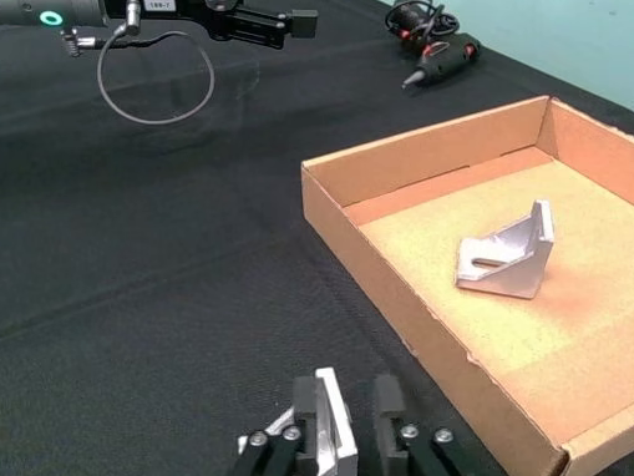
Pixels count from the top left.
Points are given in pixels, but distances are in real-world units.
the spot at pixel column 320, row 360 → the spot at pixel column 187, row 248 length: 0.113 metres
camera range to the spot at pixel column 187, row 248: 0.294 metres
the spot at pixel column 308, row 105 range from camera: 0.444 metres
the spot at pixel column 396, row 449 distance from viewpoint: 0.133 metres
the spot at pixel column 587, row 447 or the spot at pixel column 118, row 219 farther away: the spot at pixel column 118, row 219
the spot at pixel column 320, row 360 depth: 0.233 metres
